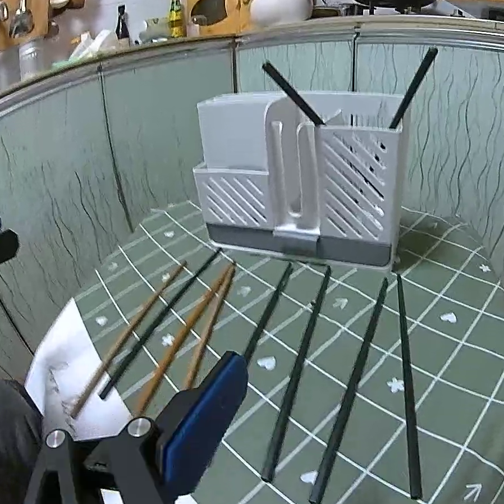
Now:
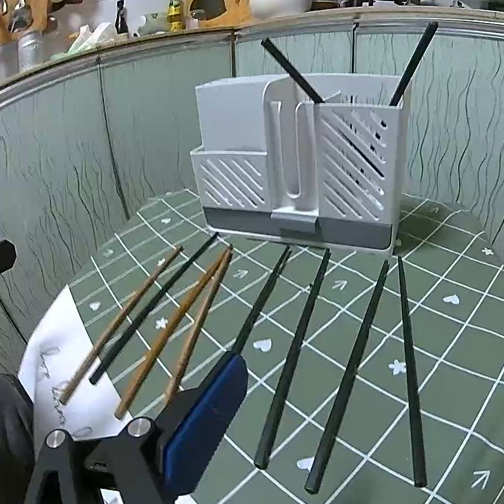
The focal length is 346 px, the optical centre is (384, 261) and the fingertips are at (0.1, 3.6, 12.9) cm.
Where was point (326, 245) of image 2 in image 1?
[327, 262]
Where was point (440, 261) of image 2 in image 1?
[439, 278]
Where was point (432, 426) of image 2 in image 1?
[428, 442]
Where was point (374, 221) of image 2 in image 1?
[373, 240]
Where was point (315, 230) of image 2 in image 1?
[316, 249]
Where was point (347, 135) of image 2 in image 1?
[347, 157]
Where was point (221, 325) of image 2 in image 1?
[227, 343]
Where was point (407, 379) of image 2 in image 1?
[404, 397]
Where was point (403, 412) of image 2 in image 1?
[401, 428]
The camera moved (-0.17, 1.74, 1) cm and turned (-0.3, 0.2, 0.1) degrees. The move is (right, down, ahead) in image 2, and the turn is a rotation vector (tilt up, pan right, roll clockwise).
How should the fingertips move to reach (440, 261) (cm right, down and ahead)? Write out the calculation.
Same point in image 1: (439, 278)
Lens distortion: small
Corrected for the turn = (439, 278) rotated by (0.3, -0.2, -0.1) degrees = (438, 276)
Parallax in y = 276 - 261 = 15 px
Pixels from centre = 276 - 261 = 15 px
Depth = (focal length × move down - pixels from centre × move ahead) / parallax = (346 × 1.74 - 15 × 1) / 15 = (602.04 - 15) / 15 = 587.04 / 15 = 39.1 cm
Right of the camera = (x - centre x) × depth / focal length = (440 - 384) × 39.1 / 346 = 6.3 cm
Down from the camera = (y - centre y) × depth / focal length = (261 - 261) × 39.1 / 346 = 0.0 cm
Offset = (right, down, depth) - fingertips = (6.3, 0.0, 39.1) - (0.1, 3.6, 12.9) = (6.2, -3.6, 26.2) cm
Between the fingers? no
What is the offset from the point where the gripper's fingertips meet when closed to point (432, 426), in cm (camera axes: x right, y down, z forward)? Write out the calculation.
Same point in image 1: (428, 442)
Lens distortion: too large to triangulate
Estimated depth ≈ 21.3 cm
Right of the camera ≈ 3.2 cm
Down from the camera ≈ 11.2 cm
Offset = (right, down, depth) - fingertips = (3.2, 11.2, 21.3) - (0.1, 3.6, 12.9) = (3.1, 7.6, 8.4) cm
Between the fingers? no
